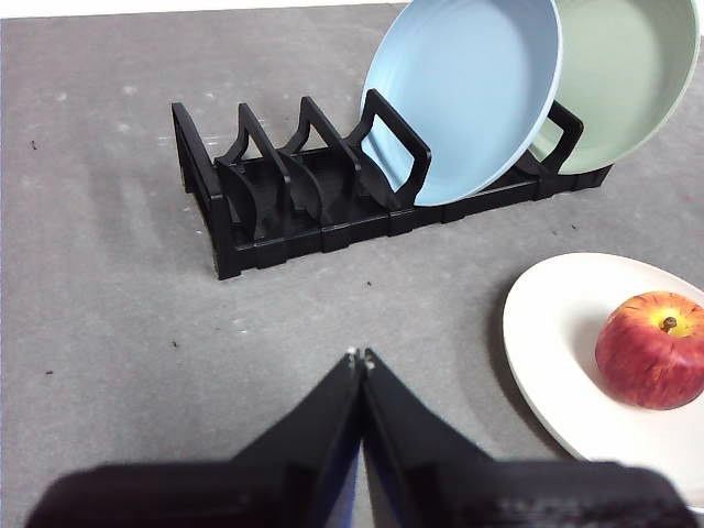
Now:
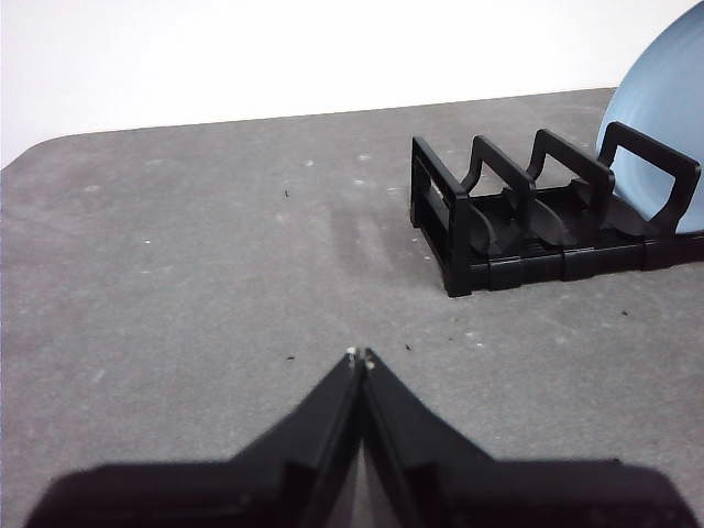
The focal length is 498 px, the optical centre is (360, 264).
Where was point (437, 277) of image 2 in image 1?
[208, 257]
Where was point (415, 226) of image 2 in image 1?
[187, 190]
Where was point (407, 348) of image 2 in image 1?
[174, 345]
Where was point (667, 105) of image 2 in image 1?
[419, 70]
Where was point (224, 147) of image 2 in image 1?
out of view
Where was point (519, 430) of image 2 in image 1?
[271, 416]
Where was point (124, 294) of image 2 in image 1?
out of view
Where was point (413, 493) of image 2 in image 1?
on the gripper
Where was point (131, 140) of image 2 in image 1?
out of view
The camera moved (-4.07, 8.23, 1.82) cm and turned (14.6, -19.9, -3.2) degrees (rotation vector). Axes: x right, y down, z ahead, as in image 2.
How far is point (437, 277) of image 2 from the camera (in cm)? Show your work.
In image 1: (208, 257)
Lens distortion: small
With the camera's turn undone = (208, 257) rotated by (-14.6, 19.9, 3.2) degrees = (382, 381)
Parallax in y = 381 - 277 = 104 px
Pixels from centre = 381 - 264 = 117 px
Depth = (focal length · move down - pixels from centre · move ahead) / parallax = (498 · 8.23 - 117 · 1.82) / 104 = (4098.54 - 212.94) / 104 = 3885.6 / 104 = 37.4 cm
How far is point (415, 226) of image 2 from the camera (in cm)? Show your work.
In image 1: (187, 190)
Lens distortion: small
With the camera's turn undone = (187, 190) rotated by (-14.6, 19.9, 3.2) degrees = (368, 315)
Parallax in y = 315 - 226 = 89 px
Pixels from centre = 315 - 264 = 51 px
Depth = (focal length · move down - pixels from centre · move ahead) / parallax = (498 · 8.23 - 51 · 1.82) / 89 = (4098.54 - 92.82) / 89 = 4005.72 / 89 = 45.0 cm
